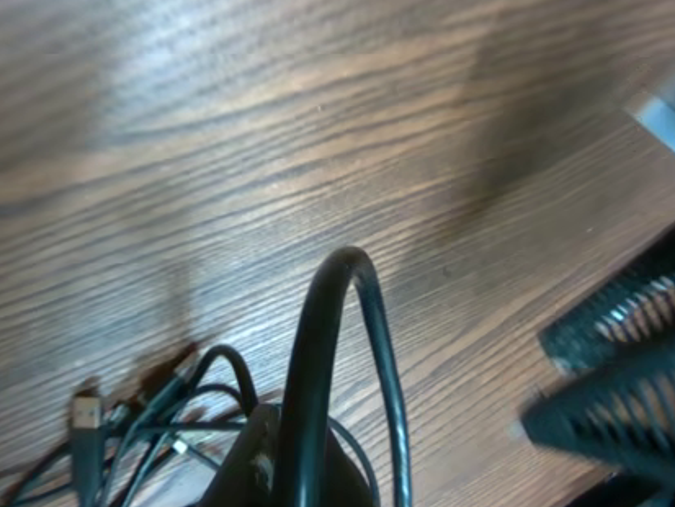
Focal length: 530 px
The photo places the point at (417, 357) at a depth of 30.2 centimeters.
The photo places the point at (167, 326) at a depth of 23.1 centimeters.
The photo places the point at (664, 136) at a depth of 16.6 centimeters.
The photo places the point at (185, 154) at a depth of 20.9 centimeters.
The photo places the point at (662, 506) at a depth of 41.1 centimeters.
